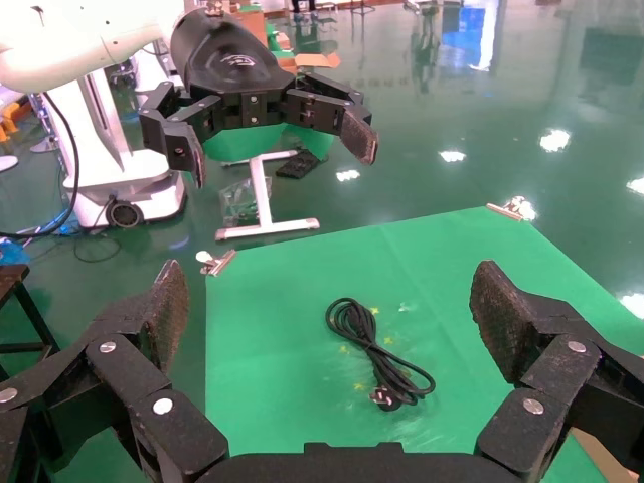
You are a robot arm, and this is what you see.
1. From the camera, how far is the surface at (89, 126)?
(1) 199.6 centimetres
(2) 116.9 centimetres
1
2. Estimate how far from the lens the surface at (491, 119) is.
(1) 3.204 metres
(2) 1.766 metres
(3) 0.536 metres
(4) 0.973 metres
1
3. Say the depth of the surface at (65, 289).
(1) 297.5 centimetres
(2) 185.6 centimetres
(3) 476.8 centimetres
2
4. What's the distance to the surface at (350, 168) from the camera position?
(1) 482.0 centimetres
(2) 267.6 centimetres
2
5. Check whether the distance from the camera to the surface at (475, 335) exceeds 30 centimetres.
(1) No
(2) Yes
2
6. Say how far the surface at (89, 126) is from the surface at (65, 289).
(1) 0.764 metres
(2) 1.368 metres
1
